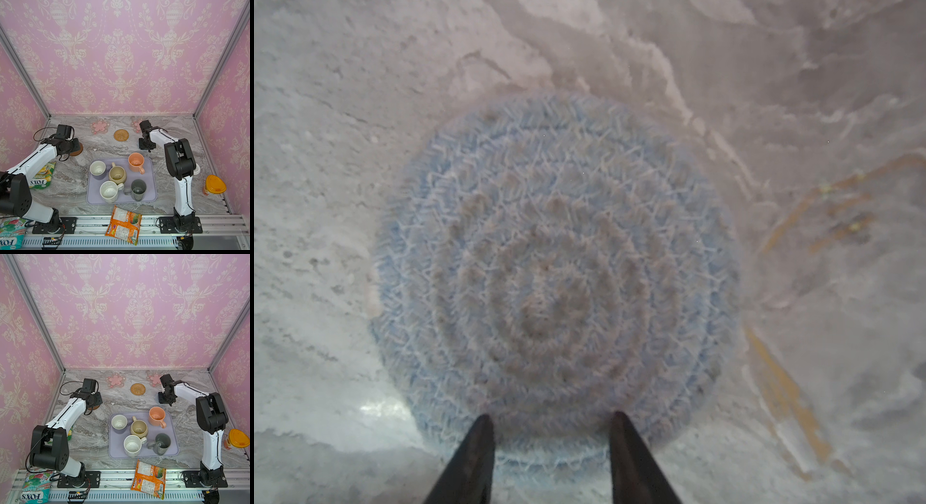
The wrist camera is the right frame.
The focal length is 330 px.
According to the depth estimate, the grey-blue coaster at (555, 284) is 9 cm from the camera.
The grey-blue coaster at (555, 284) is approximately 10 cm in width.
